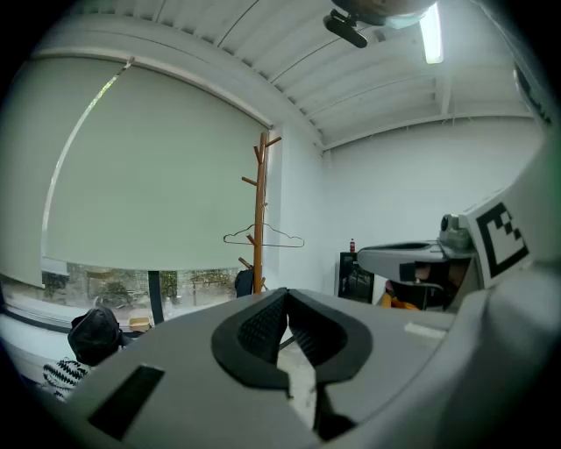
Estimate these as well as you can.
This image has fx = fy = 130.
From the viewpoint of this photo, the spot at column 383, row 178 is 5 ft away.
Of the spot at column 380, row 194 and the spot at column 316, row 136, the one sitting further away is the spot at column 316, row 136.
The straight-line distance between the spot at column 293, row 248 and the spot at column 383, row 178 is 5 ft.
Given the spot at column 387, row 189 and the spot at column 240, row 158, the farther one from the lens is the spot at column 387, row 189.
The depth at the spot at column 197, row 283 is 4 ft.
Measured in 3D, the distance from the spot at column 197, row 283 to the spot at column 380, row 194 is 8 ft.
As far as I can tell, the spot at column 293, row 248 is 4 ft from the camera.
The segment joining the spot at column 316, row 136 and the spot at column 387, row 189 has a length of 4 ft.
